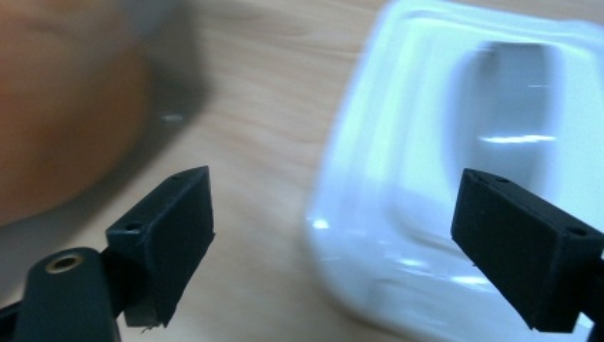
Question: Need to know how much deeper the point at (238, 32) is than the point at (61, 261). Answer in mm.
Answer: 174 mm.

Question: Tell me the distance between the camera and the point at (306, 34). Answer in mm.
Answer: 233 mm.

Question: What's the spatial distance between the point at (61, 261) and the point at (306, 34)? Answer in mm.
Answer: 217 mm.

